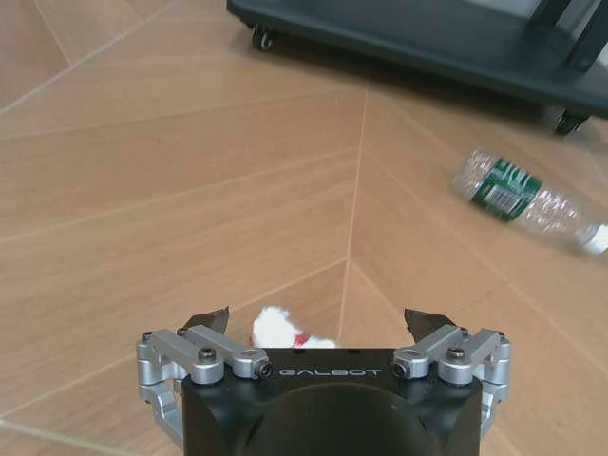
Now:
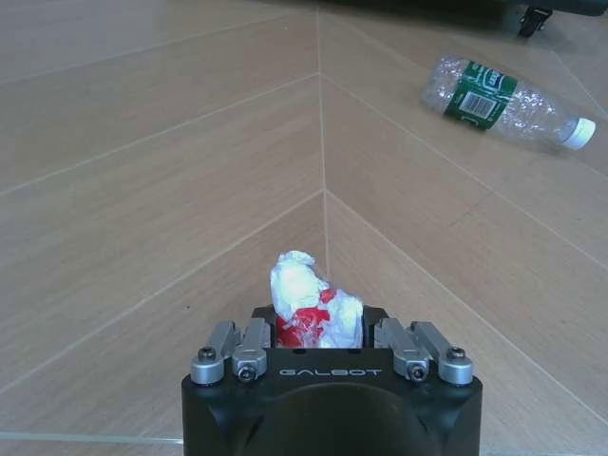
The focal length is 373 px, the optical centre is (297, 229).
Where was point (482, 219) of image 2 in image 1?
[492, 309]
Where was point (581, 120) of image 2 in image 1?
[602, 227]
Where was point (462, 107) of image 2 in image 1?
[487, 199]
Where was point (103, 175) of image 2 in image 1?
[159, 217]
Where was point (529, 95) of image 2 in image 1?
[553, 197]
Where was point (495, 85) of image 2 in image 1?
[520, 184]
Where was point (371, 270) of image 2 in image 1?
[379, 341]
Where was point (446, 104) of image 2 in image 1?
[472, 193]
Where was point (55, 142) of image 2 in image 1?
[125, 183]
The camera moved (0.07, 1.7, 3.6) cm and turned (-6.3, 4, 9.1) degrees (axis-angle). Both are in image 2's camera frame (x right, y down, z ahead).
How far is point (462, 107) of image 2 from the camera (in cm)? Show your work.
Match in image 1: (487, 199)
Lens distortion: small
Without the rotation = (487, 199) rotated by (6.3, -4, -9.1) degrees = (448, 131)
Disparity in y = 131 - 107 = 24 px
Pixels from centre = 131 - 229 = -98 px
Depth = (focal length * move down - pixels from centre * move ahead) / disparity = (373 * 1.7 - (-98) * 3.6) / 24 = (634.1 - (-352.8)) / 24 = 986.9 / 24 = 41.1 cm
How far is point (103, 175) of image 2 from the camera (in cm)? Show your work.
Match in image 1: (159, 217)
Lens distortion: small
Without the rotation = (159, 217) rotated by (6.3, -4, -9.1) degrees = (124, 200)
Disparity in y = 200 - 175 = 25 px
Pixels from centre = 200 - 229 = -29 px
Depth = (focal length * move down - pixels from centre * move ahead) / disparity = (373 * 1.7 - (-29) * 3.6) / 25 = (634.1 - (-104.4)) / 25 = 738.5 / 25 = 29.5 cm
